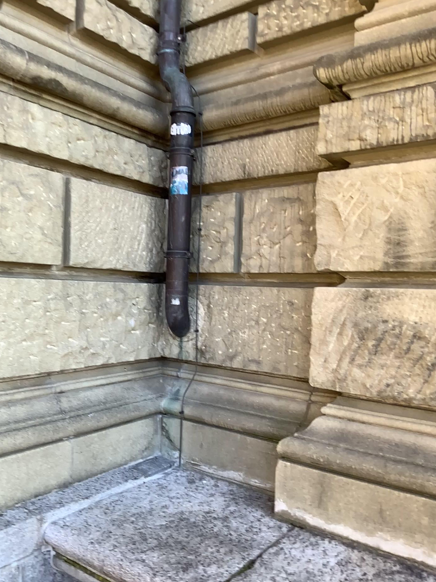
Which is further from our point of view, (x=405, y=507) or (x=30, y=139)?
(x=30, y=139)

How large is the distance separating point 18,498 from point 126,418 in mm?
646

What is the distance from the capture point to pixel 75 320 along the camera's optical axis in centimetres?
244

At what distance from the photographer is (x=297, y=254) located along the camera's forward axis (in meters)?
2.44

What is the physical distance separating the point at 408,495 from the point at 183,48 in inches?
107

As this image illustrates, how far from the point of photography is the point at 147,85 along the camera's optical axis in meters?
2.99

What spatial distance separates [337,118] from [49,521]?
2.10 m

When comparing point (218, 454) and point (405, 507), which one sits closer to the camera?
point (405, 507)

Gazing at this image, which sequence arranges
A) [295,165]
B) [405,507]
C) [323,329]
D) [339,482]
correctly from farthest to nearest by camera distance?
1. [295,165]
2. [323,329]
3. [339,482]
4. [405,507]

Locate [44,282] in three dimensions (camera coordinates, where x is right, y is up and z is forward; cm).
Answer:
(-80, 4, 229)

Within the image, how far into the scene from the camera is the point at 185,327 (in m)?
2.88

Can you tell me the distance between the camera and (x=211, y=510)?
7.19ft

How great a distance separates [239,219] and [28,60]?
4.14ft

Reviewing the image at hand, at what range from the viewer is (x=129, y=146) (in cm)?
273

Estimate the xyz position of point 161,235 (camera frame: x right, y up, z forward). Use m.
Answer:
(-0.34, 0.33, 2.96)

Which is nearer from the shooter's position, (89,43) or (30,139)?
(30,139)

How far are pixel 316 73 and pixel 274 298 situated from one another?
42.4 inches

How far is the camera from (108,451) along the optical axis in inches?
98.8

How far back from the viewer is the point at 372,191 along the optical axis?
2.06 metres

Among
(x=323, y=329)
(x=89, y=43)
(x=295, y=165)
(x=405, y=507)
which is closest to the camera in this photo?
(x=405, y=507)

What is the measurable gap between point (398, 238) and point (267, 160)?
2.93ft

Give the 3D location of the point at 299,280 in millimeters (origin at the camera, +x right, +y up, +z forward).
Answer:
(408, 53, 2459)

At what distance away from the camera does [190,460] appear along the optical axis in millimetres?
2715
